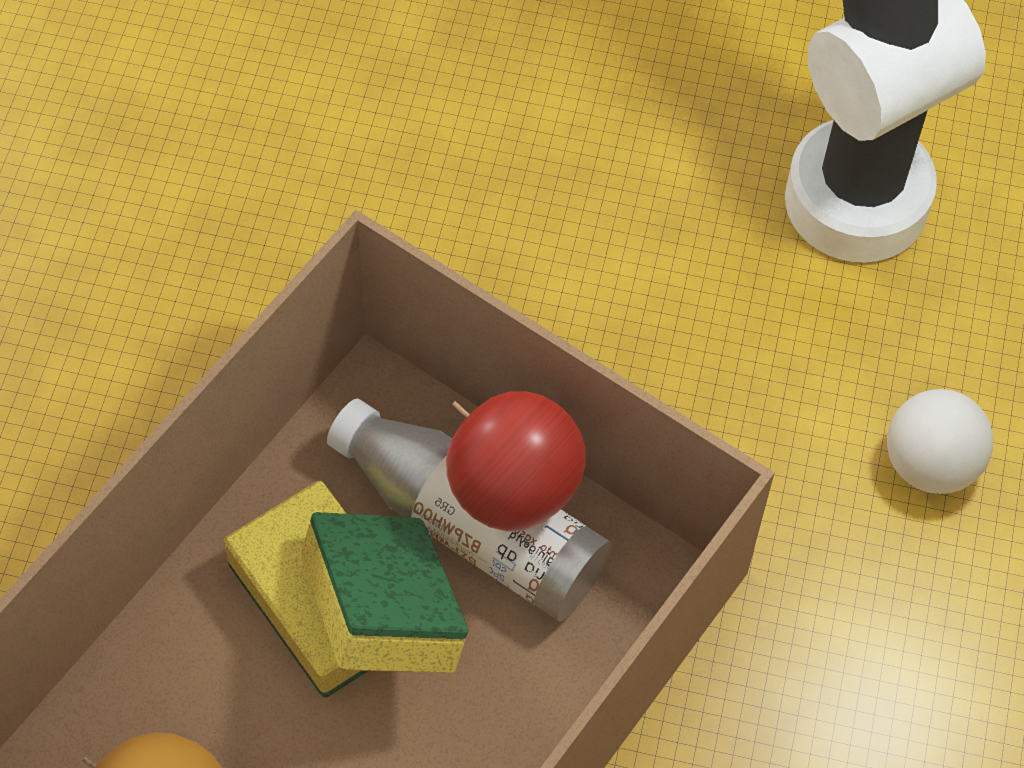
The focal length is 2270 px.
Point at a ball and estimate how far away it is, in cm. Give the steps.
Pixel: (940, 441)
Opposite edges: (887, 441), (992, 441)
Size in the image = 992 - 887 = 105 px
Real size ≈ 5.5 cm
Depth = focal length * real size / size in the image = 2270 * 5.5 / 105 = 118.9 cm
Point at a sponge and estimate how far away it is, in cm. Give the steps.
Pixel: (383, 593)
Opposite edges: (321, 613), (444, 571)
Size in the image = sqrt((444 - 321)^2 + (613 - 571)^2) = 130 px
Real size ≈ 6.7 cm
Depth = focal length * real size / size in the image = 2270 * 6.7 / 130 = 117.0 cm
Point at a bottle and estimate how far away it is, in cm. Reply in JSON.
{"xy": [424, 492], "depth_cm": 119.0}
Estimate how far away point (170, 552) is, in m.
1.216
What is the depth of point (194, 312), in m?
1.296
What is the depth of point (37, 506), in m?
1.234
